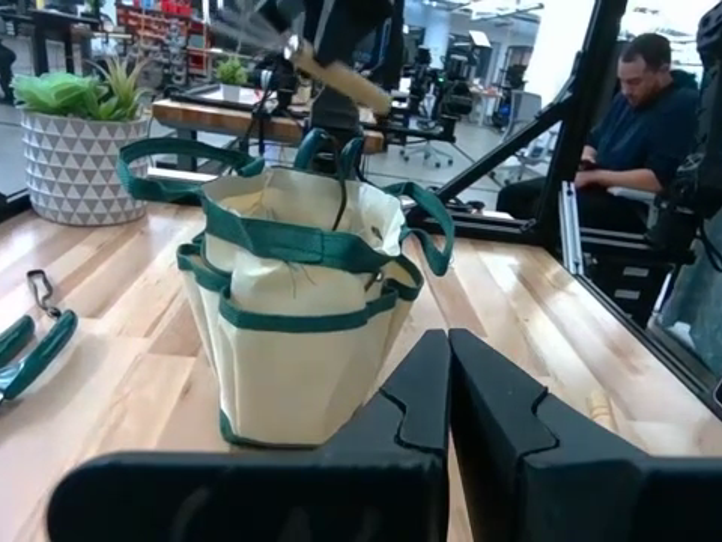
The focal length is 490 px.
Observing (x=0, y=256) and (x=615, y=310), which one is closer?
(x=0, y=256)

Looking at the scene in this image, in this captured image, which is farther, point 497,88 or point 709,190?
point 497,88

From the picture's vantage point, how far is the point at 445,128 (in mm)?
1959

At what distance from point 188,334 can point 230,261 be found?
0.18m

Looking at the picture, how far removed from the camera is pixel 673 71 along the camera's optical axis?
197.4 cm

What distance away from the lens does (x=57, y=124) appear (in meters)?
0.57

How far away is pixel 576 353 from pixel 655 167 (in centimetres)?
185.7

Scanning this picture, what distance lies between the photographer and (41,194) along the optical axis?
1.983 feet

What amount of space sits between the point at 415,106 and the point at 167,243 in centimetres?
178.4

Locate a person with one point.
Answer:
(635, 122)

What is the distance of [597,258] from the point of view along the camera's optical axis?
0.80 meters

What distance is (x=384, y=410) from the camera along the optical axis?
6.8 centimetres

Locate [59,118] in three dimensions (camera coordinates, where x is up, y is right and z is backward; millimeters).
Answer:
(169, -333, -565)

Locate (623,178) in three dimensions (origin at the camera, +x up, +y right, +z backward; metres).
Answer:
(0.393, 1.116, -1.982)

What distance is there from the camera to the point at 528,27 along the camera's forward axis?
450.0cm

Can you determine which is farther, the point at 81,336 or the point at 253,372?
the point at 81,336

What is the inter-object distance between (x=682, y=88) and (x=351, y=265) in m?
2.24

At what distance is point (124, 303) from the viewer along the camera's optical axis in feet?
1.53
